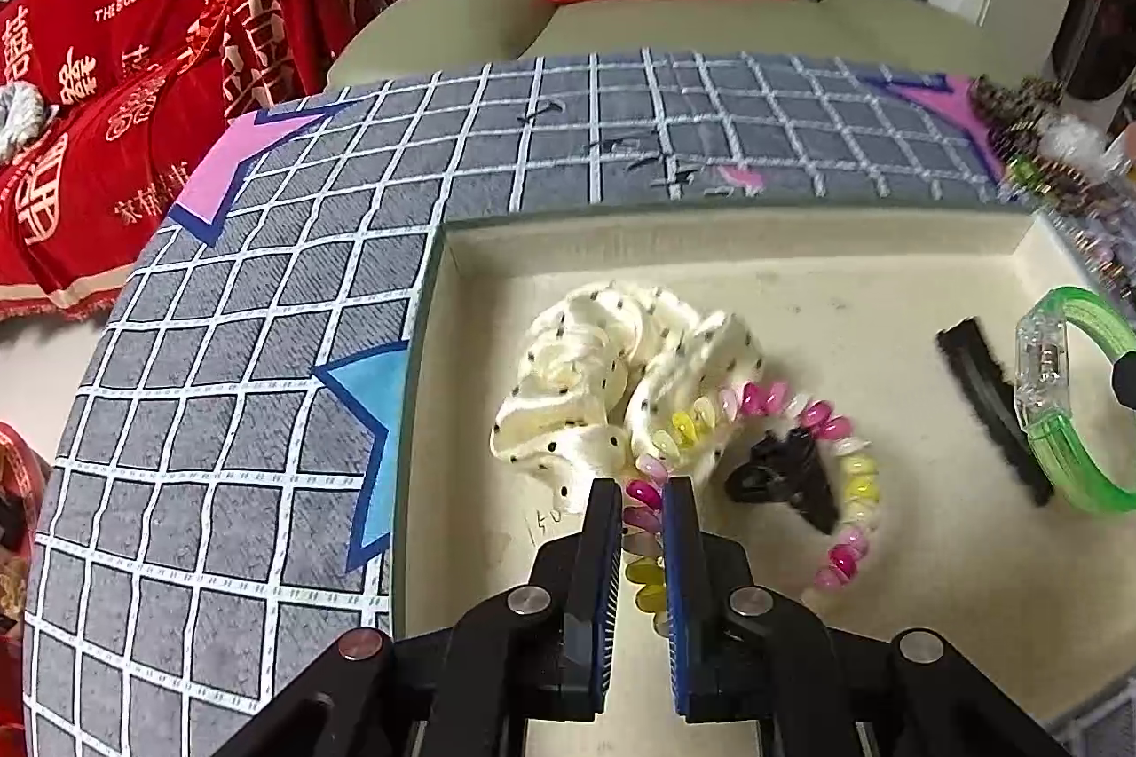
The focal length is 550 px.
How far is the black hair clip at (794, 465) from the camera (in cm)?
17.1
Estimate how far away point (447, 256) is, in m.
0.199
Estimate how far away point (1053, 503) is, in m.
0.166
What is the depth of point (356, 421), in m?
0.185
